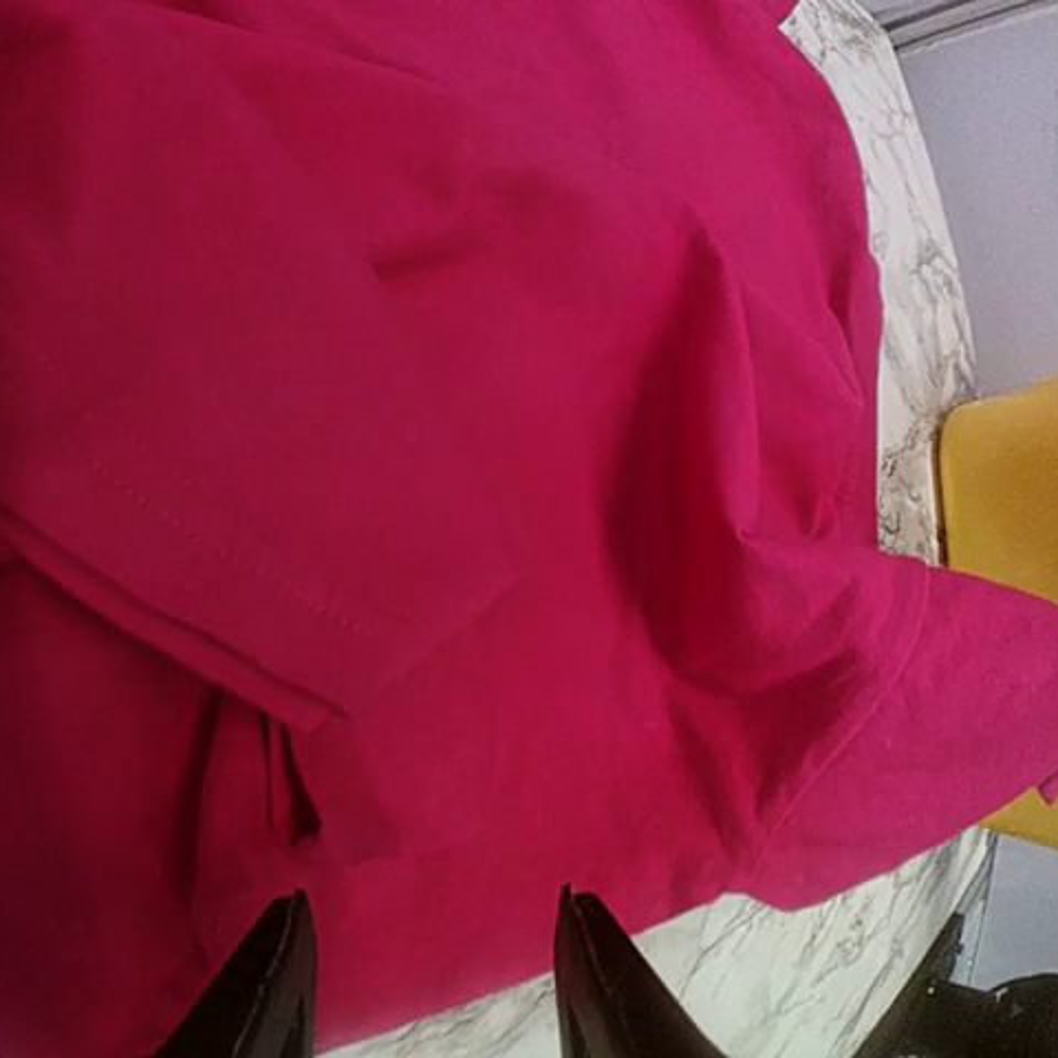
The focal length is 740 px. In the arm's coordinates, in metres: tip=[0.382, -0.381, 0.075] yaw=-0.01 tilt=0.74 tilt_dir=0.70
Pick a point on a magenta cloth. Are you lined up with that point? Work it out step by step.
Magenta cloth: pixel (499, 369)
Where the gripper would land if lowered straight down: (288, 827)
Gap right in the picture ~ 0.058 m
Gap up in the picture ~ 0.097 m
Picture right, in the arm's axes = (cos(yaw), sin(yaw)) = (cos(-0.01), sin(-0.01)) = (1.000, -0.010)
Picture up, in the arm's axes = (-sin(yaw), cos(yaw)) = (0.010, 1.000)
Move = gap right * picture right + gap up * picture up = 0.058 * (1.000, -0.010) + 0.097 * (0.010, 1.000) = (0.059, 0.096) m
Target = tip + move = (0.382, -0.381) + (0.059, 0.096) = (0.441, -0.285) m
Length of the move = sqrt(0.059**2 + 0.096**2) = 0.113 m
Lined up (within 0.02 m)? 0.113 >= 0.02, so no
